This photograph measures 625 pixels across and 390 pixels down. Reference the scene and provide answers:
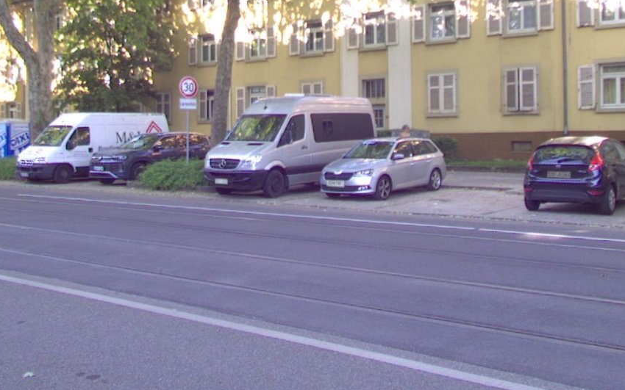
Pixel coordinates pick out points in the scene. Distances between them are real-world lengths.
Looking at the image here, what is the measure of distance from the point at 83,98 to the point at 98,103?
1.77 metres

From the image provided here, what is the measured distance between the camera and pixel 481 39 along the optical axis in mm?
28865

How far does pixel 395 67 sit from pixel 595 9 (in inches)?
331

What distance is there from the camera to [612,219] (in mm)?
13813

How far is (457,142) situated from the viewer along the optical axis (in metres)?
28.8

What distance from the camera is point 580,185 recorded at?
14.0m

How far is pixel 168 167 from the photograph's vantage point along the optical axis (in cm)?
2137

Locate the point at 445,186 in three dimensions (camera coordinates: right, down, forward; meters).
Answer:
(3.70, -0.26, 20.62)

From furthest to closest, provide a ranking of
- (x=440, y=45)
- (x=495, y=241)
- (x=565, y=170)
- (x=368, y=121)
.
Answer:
(x=440, y=45) > (x=368, y=121) > (x=565, y=170) > (x=495, y=241)

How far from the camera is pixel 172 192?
2031 cm

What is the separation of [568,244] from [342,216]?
5278 millimetres

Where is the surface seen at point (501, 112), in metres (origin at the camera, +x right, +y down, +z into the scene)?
(7.36, -3.15, 28.58)

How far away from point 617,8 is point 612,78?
96.2 inches

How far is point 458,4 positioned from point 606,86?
21.5ft

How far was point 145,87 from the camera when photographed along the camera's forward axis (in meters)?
38.7

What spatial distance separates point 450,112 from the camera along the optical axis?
98.3 ft

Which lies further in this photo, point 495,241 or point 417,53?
point 417,53

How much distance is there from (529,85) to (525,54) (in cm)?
118

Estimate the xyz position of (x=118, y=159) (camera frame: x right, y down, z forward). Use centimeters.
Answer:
(-600, -106, 2255)

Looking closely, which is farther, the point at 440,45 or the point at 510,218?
the point at 440,45

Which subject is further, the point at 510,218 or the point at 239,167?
the point at 239,167

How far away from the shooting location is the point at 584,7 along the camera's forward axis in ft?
86.5

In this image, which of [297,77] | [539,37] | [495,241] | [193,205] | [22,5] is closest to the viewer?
[495,241]
